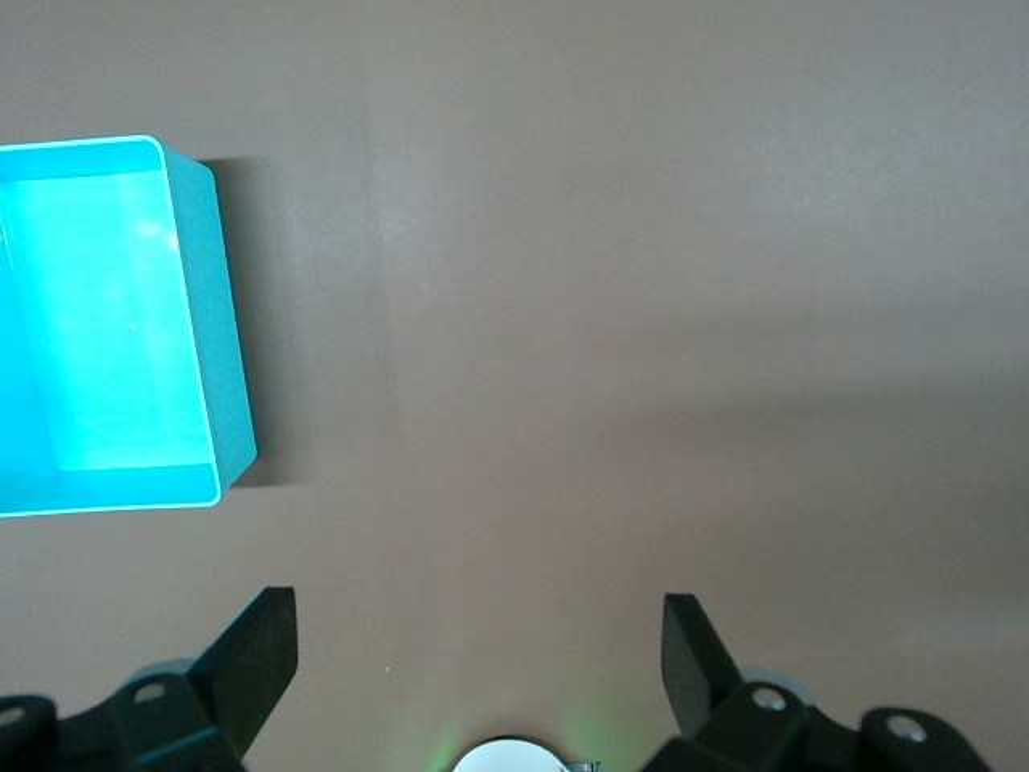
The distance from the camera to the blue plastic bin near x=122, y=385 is 65.3 centimeters.
